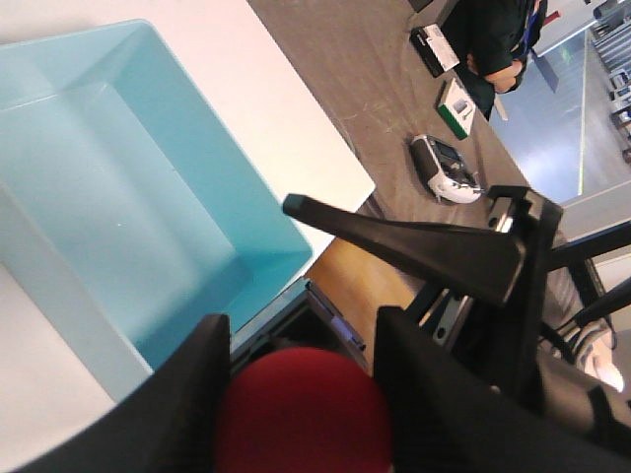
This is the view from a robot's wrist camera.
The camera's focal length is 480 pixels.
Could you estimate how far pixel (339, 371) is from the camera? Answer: 10.3 centimetres
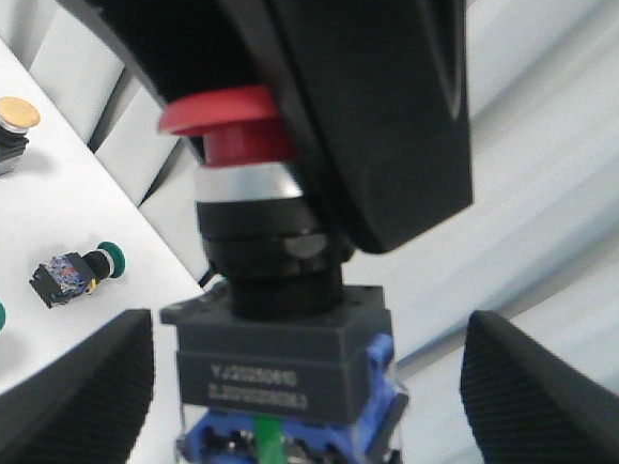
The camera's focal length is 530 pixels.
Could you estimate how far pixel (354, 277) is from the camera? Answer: 50.3 centimetres
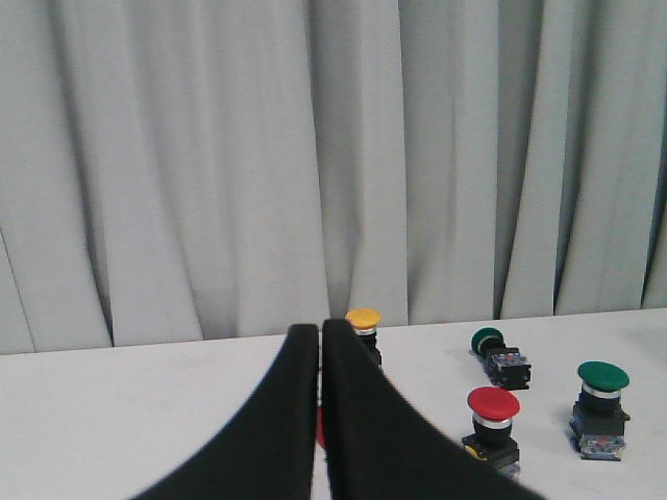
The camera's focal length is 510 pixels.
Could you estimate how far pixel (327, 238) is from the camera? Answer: 66.4 centimetres
